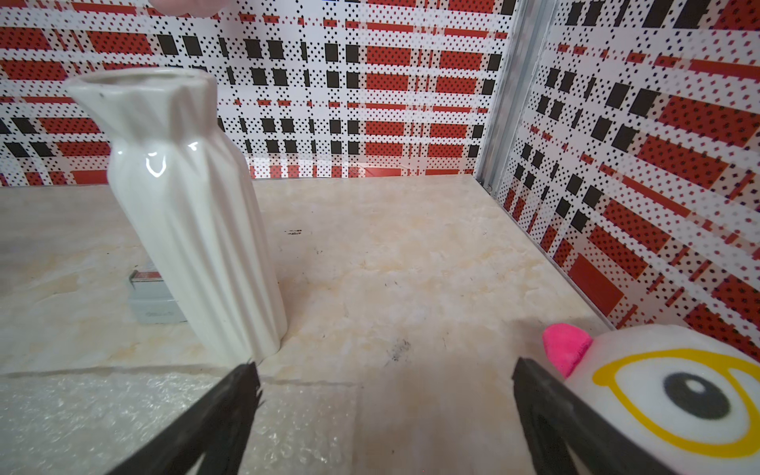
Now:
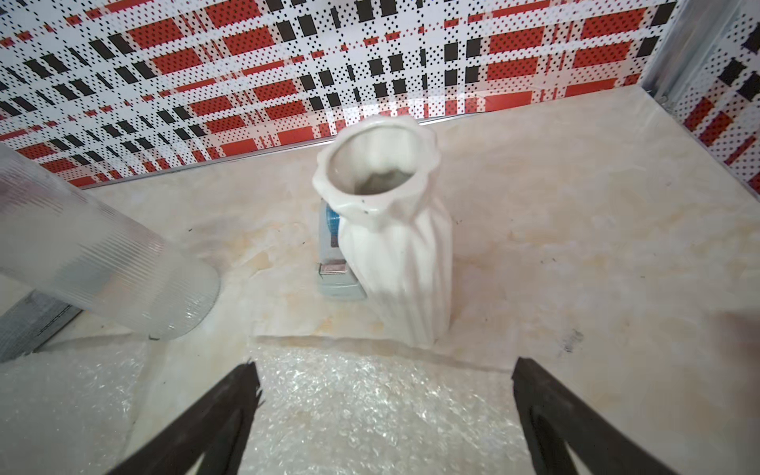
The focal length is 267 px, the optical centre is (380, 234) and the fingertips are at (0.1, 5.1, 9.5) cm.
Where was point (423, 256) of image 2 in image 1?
[194, 183]
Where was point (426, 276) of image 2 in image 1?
[201, 213]
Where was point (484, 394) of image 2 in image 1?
[300, 409]
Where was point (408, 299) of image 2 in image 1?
[186, 248]
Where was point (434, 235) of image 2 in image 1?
[208, 166]
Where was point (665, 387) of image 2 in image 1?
[470, 383]
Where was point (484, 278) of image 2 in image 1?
[331, 298]
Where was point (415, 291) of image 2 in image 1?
[192, 236]
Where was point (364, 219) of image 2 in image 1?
[107, 112]
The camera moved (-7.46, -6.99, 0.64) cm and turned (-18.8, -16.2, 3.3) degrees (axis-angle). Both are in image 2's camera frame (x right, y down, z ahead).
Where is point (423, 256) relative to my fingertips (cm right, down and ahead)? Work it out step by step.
In image 1: (194, 183)
Lens distortion: small
With the camera's turn undone = (194, 183) rotated by (18.8, 16.2, -3.3) degrees = (272, 107)
Parallax in x = 272 - 423 = -151 px
Pixels from centre = 272 - 380 = -108 px
Depth = (focal length * move right - pixels from centre * move ahead) / parallax = (267 * (-7.46) - (-108) * 0.64) / (-151) = (-1991.82 - (-69.12)) / (-151) = -1922.7 / (-151) = 12.7 cm
Right of the camera = (x - centre x) * depth / focal length = (423 - 380) * 12.7 / 267 = 2.0 cm
Down from the camera = (y - centre y) * depth / focal length = (256 - 234) * 12.7 / 267 = 1.0 cm
Offset = (right, down, depth) - fingertips = (2.0, 1.0, 12.7) - (0.1, 5.1, 9.5) = (1.9, -4.1, 3.2) cm
Between the fingers? no
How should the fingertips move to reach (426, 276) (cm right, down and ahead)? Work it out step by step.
In image 1: (201, 213)
Lens distortion: small
With the camera's turn undone = (201, 213) rotated by (18.8, 16.2, -3.3) degrees = (284, 136)
Parallax in x = 284 - 426 = -142 px
Pixels from centre = 284 - 380 = -96 px
Depth = (focal length * move right - pixels from centre * move ahead) / parallax = (267 * (-7.46) - (-96) * 0.64) / (-142) = (-1991.82 - (-61.44)) / (-142) = -1930.38 / (-142) = 13.6 cm
Right of the camera = (x - centre x) * depth / focal length = (426 - 380) * 13.6 / 267 = 2.3 cm
Down from the camera = (y - centre y) * depth / focal length = (276 - 234) * 13.6 / 267 = 2.1 cm
Offset = (right, down, depth) - fingertips = (2.3, 2.1, 13.6) - (0.1, 5.1, 9.5) = (2.2, -3.0, 4.1) cm
Between the fingers? no
